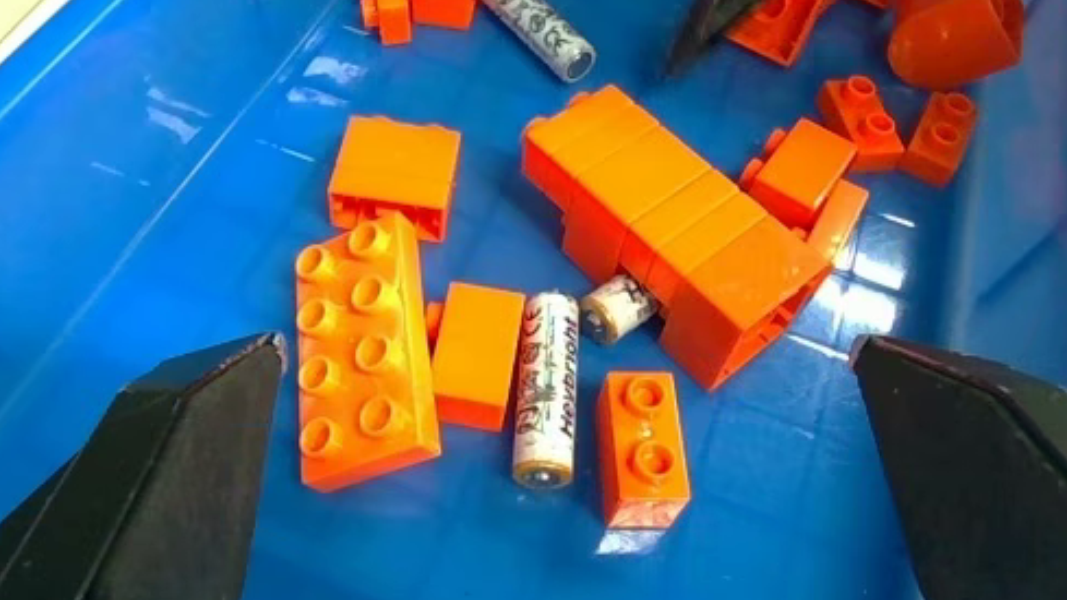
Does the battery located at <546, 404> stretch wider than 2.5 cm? no
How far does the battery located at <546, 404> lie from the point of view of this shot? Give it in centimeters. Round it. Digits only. 18
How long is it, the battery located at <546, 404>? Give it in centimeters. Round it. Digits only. 4
